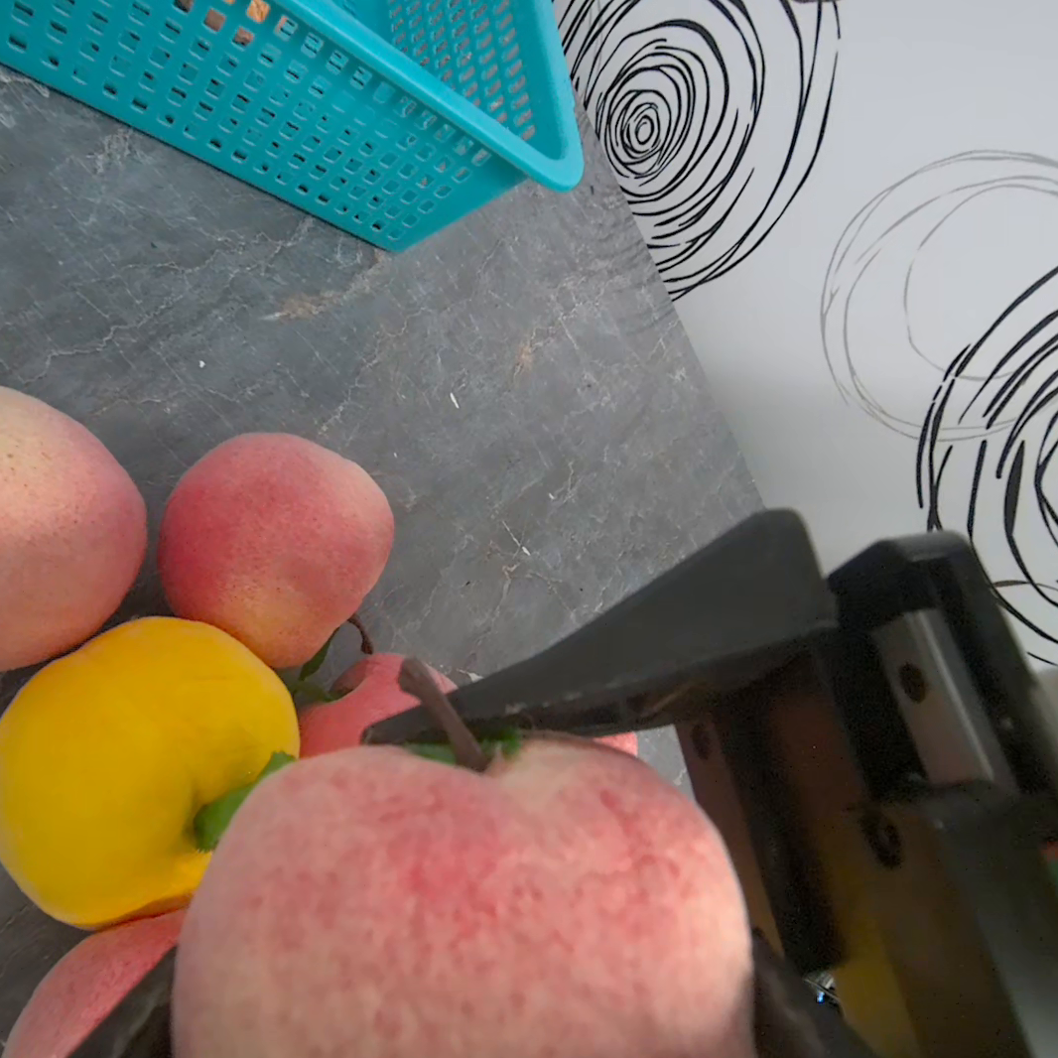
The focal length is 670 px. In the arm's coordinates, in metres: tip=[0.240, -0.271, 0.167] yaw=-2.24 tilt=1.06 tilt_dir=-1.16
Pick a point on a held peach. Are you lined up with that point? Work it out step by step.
Held peach: pixel (462, 962)
Going straight down, the gripper lands at: (462, 971)
Error right in the picture ≈ -0.020 m
Error up in the picture ≈ 0.004 m
Picture right, in the arm's axes = (cos(yaw), sin(yaw)) = (cos(-2.24), sin(-2.24)) = (-0.620, -0.784)
Picture up, in the arm's axes = (-sin(yaw), cos(yaw)) = (0.784, -0.620)
Move = error right · picture right + error up · picture up = -0.020 · (-0.620, -0.784) + 0.004 · (0.784, -0.620) = (0.016, 0.013) m
Target = tip + move = (0.240, -0.271) + (0.016, 0.013) = (0.256, -0.258) m
Length of the move = √(0.016² + 0.013²) = 0.021 m
Lined up (within 0.02 m)? 0.021 ≥ 0.02, so no
